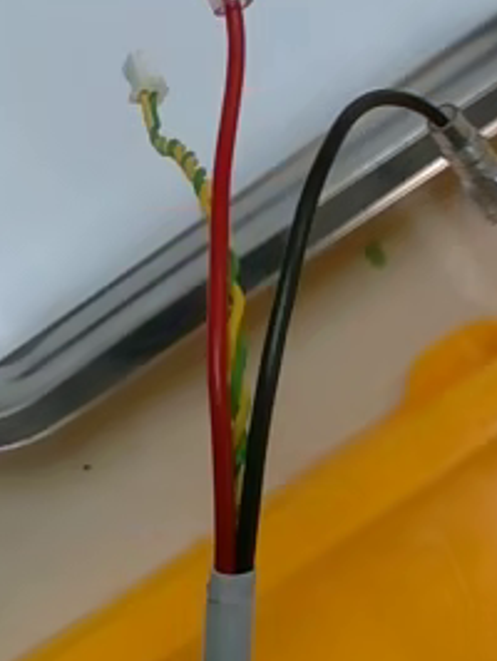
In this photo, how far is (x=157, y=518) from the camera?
12.23 inches

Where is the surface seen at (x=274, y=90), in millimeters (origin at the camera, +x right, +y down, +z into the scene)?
(8, -71, 286)

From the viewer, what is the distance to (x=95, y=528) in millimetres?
310

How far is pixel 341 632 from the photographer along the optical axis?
31.8 cm

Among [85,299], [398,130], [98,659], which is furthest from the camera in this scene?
[85,299]

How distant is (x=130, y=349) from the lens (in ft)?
0.881

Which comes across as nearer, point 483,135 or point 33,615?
point 483,135

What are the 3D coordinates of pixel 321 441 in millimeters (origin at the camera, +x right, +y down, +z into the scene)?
(23, 34, 309)

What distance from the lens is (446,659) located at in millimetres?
321

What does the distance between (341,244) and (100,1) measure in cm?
10.1

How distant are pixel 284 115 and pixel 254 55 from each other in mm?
19

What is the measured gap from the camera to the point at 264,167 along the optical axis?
0.289 metres

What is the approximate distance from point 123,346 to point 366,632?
0.127 meters

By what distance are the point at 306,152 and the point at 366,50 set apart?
34 millimetres

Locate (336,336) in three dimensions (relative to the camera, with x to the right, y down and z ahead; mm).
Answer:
(27, 2, 303)

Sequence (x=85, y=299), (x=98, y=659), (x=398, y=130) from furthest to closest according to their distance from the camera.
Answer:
1. (x=85, y=299)
2. (x=398, y=130)
3. (x=98, y=659)

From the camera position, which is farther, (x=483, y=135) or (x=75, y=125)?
(x=75, y=125)

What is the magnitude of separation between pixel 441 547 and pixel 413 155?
0.418 ft

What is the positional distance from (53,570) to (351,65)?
0.592 feet

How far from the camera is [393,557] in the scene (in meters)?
0.315

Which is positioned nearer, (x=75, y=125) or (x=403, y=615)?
(x=75, y=125)

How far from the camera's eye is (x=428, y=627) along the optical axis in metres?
0.319

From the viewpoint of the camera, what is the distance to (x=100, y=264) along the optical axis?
0.958ft
